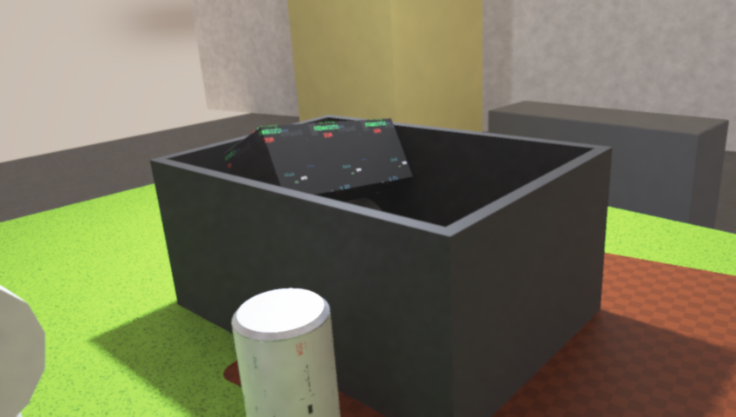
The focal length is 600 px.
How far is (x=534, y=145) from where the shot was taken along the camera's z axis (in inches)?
23.56

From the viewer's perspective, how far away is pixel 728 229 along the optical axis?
7.667 ft

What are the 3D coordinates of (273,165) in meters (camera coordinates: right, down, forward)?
(-0.089, -0.041, 0.567)

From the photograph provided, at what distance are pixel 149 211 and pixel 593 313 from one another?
727 mm

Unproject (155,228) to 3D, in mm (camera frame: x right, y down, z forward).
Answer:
(-329, 30, 931)

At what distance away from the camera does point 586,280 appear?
0.57m

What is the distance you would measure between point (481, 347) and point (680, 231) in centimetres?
48.5

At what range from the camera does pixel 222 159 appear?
680mm

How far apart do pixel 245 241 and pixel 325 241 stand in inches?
4.43

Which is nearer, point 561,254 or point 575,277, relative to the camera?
point 561,254

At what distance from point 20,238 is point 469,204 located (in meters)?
0.70

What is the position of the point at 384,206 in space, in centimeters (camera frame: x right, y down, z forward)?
(2.1, -0.3, 76.7)

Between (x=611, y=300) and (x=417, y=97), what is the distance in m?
1.54

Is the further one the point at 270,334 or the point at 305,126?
the point at 305,126

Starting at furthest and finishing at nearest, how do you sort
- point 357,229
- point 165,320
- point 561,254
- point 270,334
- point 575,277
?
point 165,320
point 575,277
point 561,254
point 357,229
point 270,334

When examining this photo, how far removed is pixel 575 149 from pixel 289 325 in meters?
0.34

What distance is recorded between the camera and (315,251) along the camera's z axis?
0.48 metres

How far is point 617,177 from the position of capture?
208.2 centimetres

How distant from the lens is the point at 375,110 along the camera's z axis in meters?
2.10

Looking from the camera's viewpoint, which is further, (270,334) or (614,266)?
(614,266)

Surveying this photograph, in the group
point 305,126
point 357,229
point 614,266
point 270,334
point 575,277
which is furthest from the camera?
point 614,266

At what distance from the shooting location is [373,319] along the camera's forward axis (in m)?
0.46

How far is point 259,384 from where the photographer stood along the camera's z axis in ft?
1.28
